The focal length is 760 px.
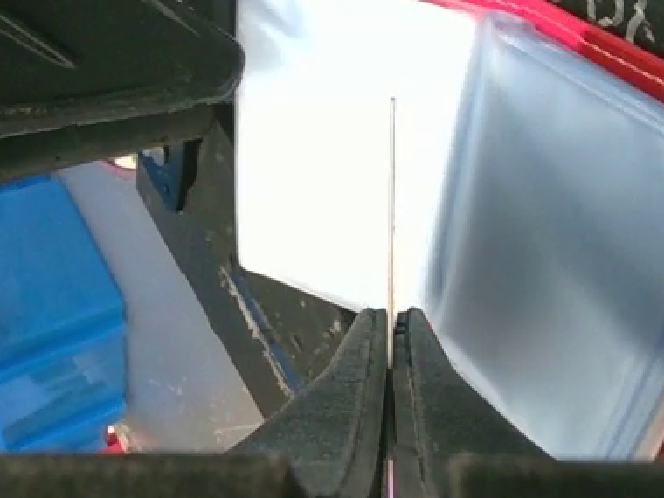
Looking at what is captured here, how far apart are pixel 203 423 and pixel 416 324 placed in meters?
0.40

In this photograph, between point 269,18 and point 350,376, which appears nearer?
point 350,376

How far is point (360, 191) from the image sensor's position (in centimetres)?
19.4

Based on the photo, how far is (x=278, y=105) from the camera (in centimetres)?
19.5

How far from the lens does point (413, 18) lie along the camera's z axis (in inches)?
6.47

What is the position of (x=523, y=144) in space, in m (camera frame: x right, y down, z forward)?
(0.040, -0.022, 0.155)

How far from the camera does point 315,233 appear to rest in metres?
0.21

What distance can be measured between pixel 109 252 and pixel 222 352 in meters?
0.20

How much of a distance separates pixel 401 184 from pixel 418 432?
0.356ft

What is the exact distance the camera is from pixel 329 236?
0.682 feet

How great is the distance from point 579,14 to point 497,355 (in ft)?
0.27

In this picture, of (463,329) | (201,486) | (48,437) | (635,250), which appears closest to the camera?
(201,486)

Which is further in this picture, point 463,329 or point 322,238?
point 322,238

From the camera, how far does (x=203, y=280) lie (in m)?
0.40

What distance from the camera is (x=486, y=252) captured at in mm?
174

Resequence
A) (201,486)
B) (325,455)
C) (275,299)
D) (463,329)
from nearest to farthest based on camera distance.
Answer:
(201,486) → (325,455) → (463,329) → (275,299)

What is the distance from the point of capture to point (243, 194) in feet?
0.71

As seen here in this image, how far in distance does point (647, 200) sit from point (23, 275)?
20.36 inches

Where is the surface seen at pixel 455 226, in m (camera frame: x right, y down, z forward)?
(0.030, -0.006, 0.181)

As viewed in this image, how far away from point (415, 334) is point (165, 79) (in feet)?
0.28

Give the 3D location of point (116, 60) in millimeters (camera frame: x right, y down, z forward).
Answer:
(-46, -40, 165)

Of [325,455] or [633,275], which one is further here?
[633,275]

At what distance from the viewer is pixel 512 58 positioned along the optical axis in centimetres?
15.1
